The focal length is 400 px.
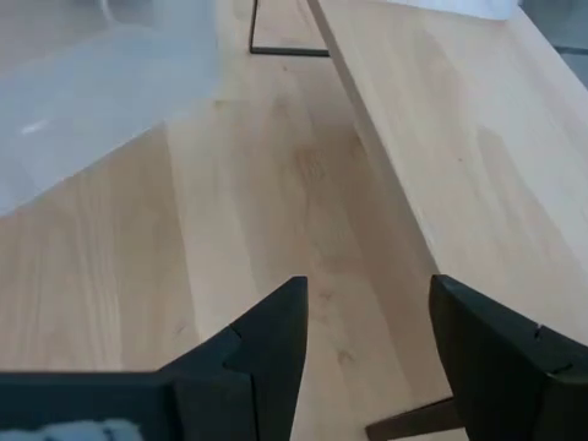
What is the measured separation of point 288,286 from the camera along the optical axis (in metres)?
0.10

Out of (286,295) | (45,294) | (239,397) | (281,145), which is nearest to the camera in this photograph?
(239,397)

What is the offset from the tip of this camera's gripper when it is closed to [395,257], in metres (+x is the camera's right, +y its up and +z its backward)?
(0.068, -0.013, -0.229)

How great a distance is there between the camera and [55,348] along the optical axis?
0.26 metres

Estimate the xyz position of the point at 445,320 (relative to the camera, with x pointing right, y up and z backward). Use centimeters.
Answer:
(3.6, -2.4, -9.0)

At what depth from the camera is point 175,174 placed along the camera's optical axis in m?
0.34

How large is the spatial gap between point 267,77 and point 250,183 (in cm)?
14.4

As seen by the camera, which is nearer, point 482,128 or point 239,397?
point 239,397

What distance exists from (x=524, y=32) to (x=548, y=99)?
83mm

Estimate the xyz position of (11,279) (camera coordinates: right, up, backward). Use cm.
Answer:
(-18.3, -3.9, -27.3)

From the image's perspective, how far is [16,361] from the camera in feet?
0.81

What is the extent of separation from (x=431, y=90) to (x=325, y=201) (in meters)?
0.15

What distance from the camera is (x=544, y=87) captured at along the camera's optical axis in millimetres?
265

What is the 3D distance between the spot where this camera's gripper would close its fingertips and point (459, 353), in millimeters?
31

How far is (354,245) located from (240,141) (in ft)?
0.47

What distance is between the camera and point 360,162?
1.275 feet

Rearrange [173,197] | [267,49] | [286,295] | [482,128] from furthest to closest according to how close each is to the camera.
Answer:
[267,49] > [173,197] > [482,128] > [286,295]

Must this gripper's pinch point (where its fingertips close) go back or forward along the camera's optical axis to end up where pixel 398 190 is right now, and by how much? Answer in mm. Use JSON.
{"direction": "forward", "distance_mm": 85}

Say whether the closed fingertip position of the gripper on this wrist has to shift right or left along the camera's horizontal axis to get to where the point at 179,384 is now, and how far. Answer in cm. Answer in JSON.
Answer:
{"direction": "left", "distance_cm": 3.1}

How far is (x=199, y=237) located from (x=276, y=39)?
10.89 inches

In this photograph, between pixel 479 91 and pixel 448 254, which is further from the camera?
pixel 479 91

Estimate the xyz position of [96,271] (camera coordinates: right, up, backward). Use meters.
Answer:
(-0.136, -0.035, -0.286)

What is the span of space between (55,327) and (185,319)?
0.255 feet

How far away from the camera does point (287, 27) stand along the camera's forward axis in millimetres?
485

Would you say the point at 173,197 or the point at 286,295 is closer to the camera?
the point at 286,295

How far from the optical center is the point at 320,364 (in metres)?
0.28

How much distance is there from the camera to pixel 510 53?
0.920 feet
